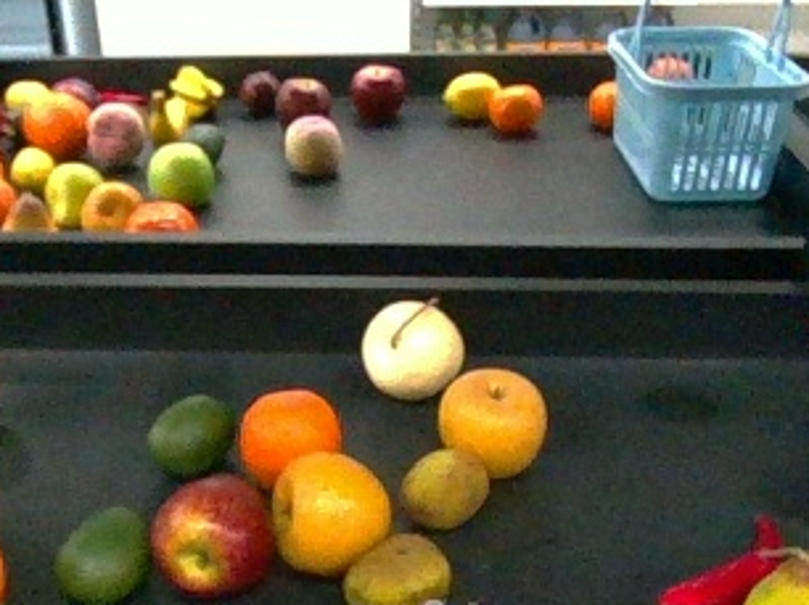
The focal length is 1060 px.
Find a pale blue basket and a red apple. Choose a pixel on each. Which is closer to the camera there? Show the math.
Pale blue basket: pixel (696, 138), depth: about 128.9 cm
Red apple: pixel (210, 540), depth: about 68.5 cm
Depths: 68.5 < 128.9
Closer to the camera: red apple
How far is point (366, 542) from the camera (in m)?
0.708
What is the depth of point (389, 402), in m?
0.926
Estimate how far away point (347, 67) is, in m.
1.711
